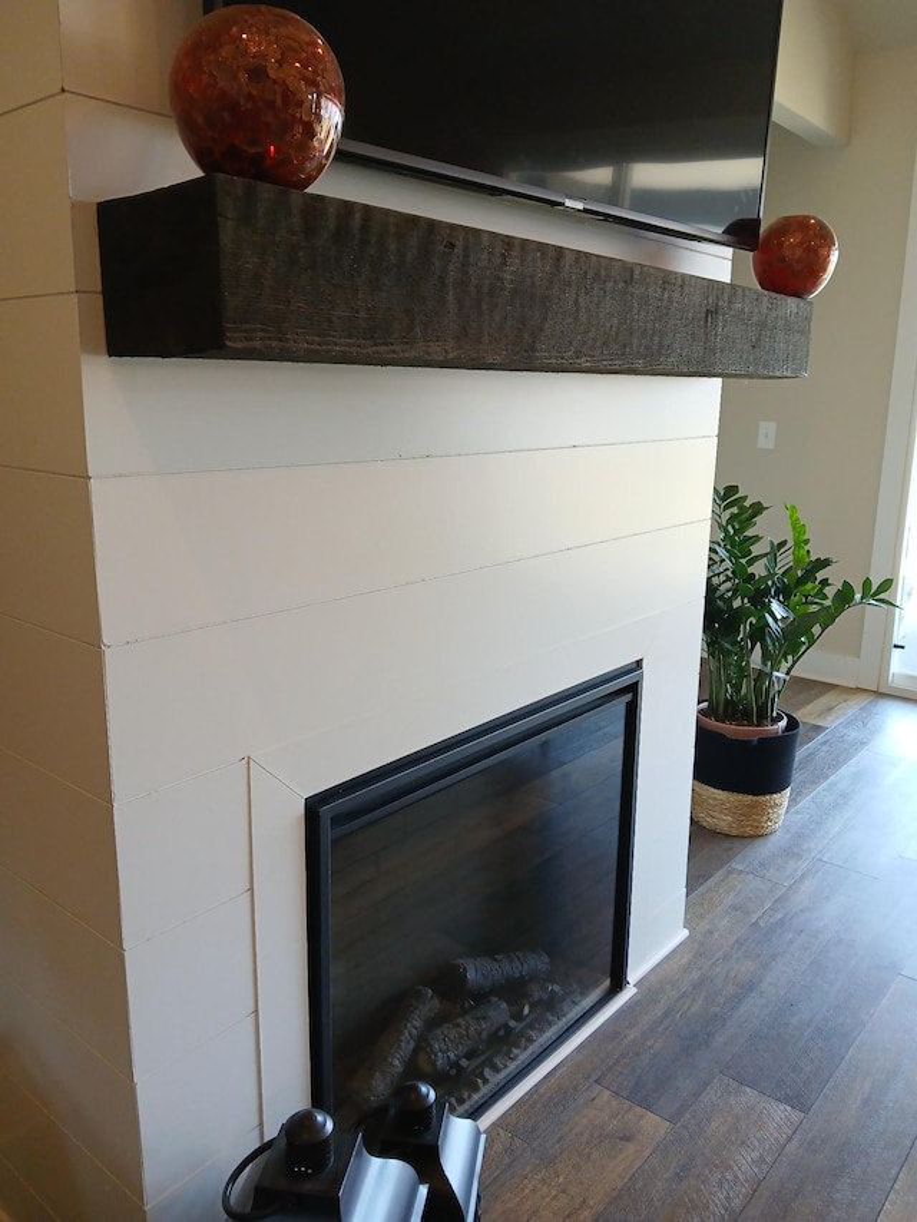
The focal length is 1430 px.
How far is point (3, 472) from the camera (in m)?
2.198
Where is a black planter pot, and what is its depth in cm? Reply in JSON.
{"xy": [742, 780], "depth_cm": 428.6}
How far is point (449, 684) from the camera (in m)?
2.644
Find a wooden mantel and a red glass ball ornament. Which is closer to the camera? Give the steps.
Wooden mantel: pixel (413, 295), depth ~ 212.7 cm
Red glass ball ornament: pixel (795, 255), depth ~ 295.3 cm
Comparison: 212.7 < 295.3
Closer to the camera: wooden mantel
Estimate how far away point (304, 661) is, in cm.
235.5
